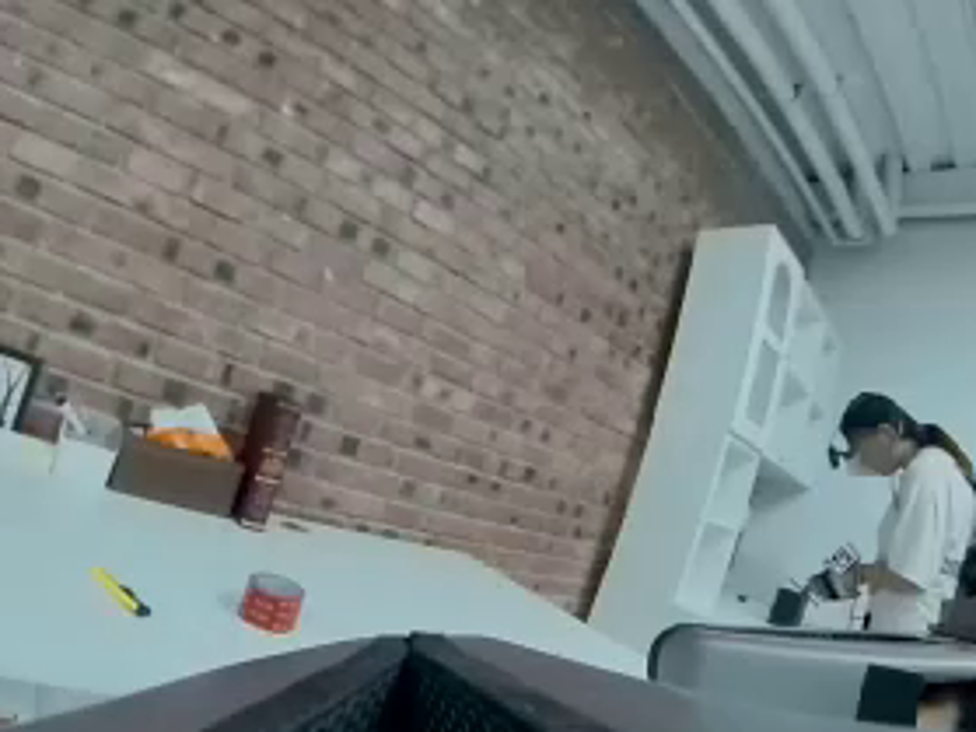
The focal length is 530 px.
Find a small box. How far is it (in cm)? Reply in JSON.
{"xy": [159, 474], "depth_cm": 78.9}
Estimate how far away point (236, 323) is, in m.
0.964
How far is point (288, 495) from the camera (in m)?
1.046
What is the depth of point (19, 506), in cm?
55.2
